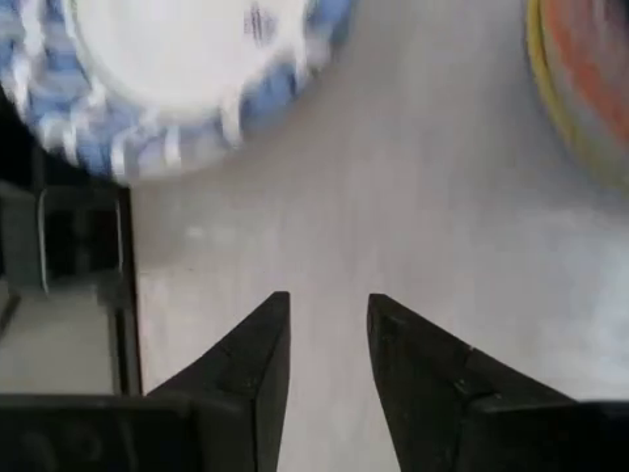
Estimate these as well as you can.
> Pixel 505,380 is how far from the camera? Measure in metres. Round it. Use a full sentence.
In camera coordinates, pixel 505,380 has a depth of 0.06m.
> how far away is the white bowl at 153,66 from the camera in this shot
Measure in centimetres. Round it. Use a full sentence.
The range from the camera to the white bowl at 153,66 is 20cm.
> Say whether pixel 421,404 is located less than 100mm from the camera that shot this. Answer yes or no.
Yes.
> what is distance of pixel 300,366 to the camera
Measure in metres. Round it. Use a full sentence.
Relative to the camera, pixel 300,366 sits at a depth of 0.21m.
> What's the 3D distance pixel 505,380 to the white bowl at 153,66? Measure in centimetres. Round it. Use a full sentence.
In the real scene, pixel 505,380 and the white bowl at 153,66 are separated by 21cm, point to point.
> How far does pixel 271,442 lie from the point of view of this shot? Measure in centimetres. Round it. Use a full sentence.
The camera is separated from pixel 271,442 by 8cm.
